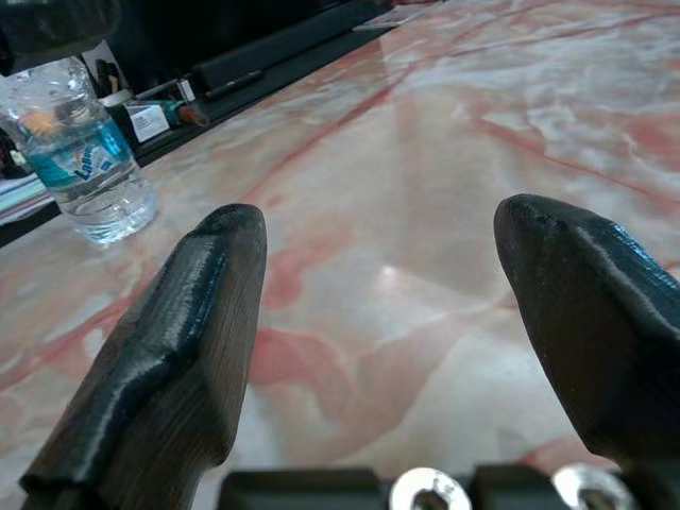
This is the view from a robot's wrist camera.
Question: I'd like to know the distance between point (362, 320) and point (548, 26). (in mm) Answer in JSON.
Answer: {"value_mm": 394}

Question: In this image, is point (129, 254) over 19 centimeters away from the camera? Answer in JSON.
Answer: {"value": true}

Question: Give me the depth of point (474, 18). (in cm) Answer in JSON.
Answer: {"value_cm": 51.2}

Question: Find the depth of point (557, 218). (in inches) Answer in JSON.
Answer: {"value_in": 3.0}

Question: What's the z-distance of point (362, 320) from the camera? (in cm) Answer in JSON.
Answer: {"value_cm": 17.9}

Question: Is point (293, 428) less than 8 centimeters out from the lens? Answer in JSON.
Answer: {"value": false}

